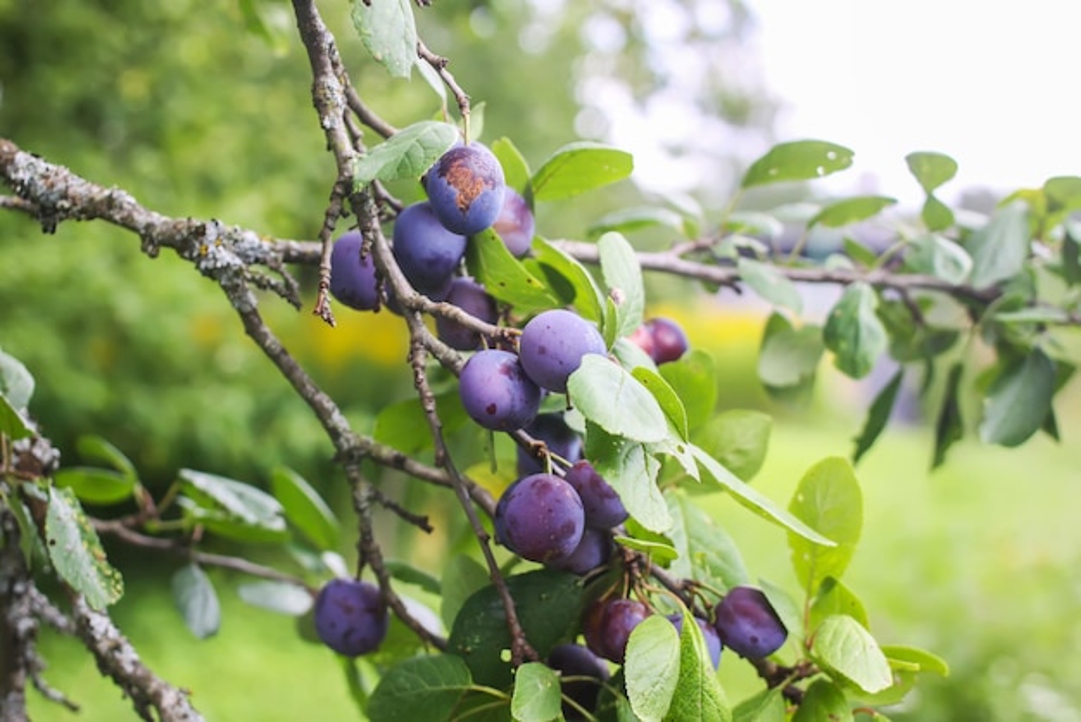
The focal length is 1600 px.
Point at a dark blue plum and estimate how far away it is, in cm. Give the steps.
Pixel: (427, 251)
Endpoints: (410, 206), (444, 296)
Size in pixels = sqrt((444 - 410)^2 + (296 - 206)^2) = 96 px
Real size ≈ 3.5 cm
Distance = focal length * real size / size in pixels = 1600 * 3.5 / 96 = 58.3 cm
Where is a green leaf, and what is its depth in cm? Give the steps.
Pixel: (828, 517)
Endpoints: (812, 596), (836, 456)
Size in pixels = sqrt((836 - 812)^2 + (596 - 456)^2) = 142 px
Real size ≈ 5.3 cm
Distance = focal length * real size / size in pixels = 1600 * 5.3 / 142 = 59.7 cm
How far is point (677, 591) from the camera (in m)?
0.570
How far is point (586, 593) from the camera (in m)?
0.583
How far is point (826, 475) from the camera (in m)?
0.591
